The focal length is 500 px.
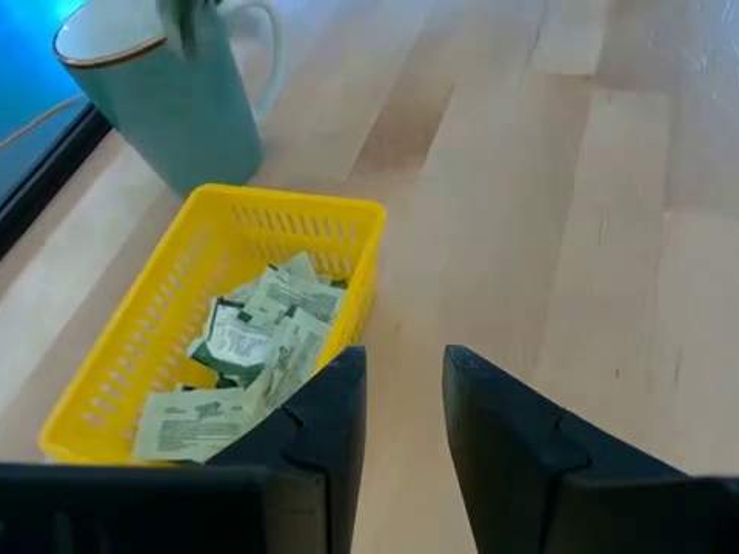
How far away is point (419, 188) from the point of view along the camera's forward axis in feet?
1.055

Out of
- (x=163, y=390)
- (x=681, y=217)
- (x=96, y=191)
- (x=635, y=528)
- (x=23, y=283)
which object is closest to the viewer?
(x=635, y=528)

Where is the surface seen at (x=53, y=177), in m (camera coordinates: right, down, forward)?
(-0.255, -0.080, 0.387)

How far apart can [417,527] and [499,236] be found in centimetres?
16.0

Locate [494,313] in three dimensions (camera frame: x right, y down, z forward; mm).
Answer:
(64, 19, 261)

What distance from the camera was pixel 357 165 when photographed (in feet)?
1.130

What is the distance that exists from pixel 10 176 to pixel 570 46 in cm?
210.3

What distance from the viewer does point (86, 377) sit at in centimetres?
21.6

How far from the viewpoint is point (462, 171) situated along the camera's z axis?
1.058ft

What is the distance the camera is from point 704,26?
1.183ft

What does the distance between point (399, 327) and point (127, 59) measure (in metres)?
0.200

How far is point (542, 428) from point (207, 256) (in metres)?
0.242

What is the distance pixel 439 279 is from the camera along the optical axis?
279 mm

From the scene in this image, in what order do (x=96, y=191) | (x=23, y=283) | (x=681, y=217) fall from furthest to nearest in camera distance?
(x=96, y=191), (x=23, y=283), (x=681, y=217)

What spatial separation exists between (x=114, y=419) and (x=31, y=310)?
0.485 ft

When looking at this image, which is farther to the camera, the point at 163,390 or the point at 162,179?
the point at 162,179

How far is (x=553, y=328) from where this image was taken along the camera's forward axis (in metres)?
0.250

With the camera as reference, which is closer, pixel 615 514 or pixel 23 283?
pixel 615 514

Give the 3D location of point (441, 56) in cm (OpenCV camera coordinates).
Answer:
(5.6, -17.5, 39.8)

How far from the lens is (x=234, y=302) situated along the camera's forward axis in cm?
26.0

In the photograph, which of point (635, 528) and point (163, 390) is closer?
point (635, 528)

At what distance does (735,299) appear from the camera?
0.797ft

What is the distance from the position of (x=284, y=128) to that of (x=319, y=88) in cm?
5.1
